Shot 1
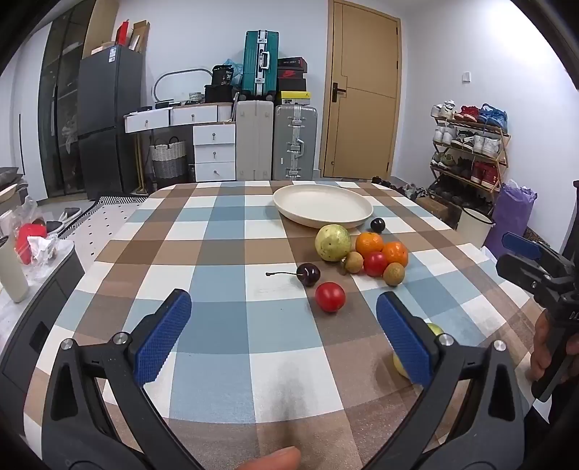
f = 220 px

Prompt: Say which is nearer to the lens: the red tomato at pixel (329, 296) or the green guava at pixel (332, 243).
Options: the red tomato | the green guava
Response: the red tomato

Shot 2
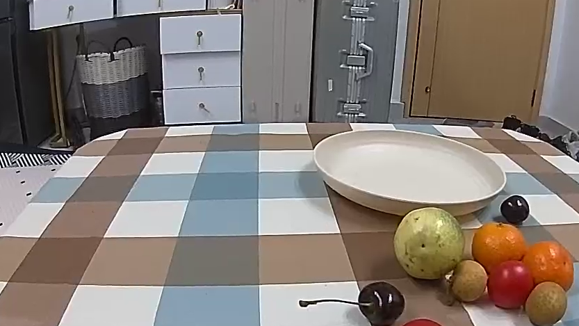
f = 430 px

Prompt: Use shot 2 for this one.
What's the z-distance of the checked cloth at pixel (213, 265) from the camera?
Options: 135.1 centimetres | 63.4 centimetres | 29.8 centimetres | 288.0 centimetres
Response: 29.8 centimetres

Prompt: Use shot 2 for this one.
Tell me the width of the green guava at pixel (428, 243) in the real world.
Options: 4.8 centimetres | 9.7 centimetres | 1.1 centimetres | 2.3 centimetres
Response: 4.8 centimetres

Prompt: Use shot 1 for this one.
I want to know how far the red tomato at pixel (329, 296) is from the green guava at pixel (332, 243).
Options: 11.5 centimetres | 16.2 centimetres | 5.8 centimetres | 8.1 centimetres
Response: 8.1 centimetres

